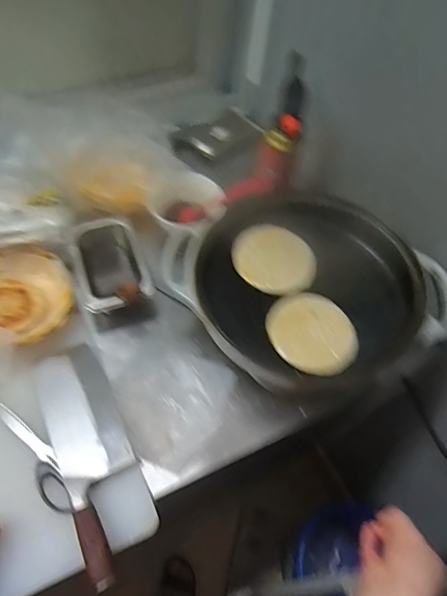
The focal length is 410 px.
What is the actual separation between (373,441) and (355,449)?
0.054m

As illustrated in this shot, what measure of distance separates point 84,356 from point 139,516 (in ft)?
0.792

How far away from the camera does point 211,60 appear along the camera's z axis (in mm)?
966

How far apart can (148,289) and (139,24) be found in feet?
1.778

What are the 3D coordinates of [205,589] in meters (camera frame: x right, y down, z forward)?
(-0.050, 0.800, 1.088)

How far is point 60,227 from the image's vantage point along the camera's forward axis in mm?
657

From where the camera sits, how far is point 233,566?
43.72 inches

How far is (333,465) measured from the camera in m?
1.145

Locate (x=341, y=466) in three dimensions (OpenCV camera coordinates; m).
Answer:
(0.329, 0.472, 1.140)

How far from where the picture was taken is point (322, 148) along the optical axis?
1.077m

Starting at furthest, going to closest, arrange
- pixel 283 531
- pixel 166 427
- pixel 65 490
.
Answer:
pixel 283 531, pixel 166 427, pixel 65 490

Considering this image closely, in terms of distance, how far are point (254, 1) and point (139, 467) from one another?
88.9 centimetres

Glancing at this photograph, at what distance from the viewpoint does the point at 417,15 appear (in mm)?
901

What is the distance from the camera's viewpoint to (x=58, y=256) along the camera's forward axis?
2.152ft

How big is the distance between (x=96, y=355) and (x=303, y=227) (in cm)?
39.9

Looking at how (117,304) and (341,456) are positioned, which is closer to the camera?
(117,304)

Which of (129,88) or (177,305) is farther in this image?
(129,88)

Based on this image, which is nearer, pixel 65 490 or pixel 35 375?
pixel 65 490

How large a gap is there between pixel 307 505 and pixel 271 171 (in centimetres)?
91.4

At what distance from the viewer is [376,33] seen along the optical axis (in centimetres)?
91.5

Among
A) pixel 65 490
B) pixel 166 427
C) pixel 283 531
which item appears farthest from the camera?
pixel 283 531

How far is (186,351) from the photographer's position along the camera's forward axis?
0.655 meters

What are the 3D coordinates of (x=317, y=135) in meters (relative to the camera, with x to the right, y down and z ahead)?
(0.222, -0.385, 1.022)
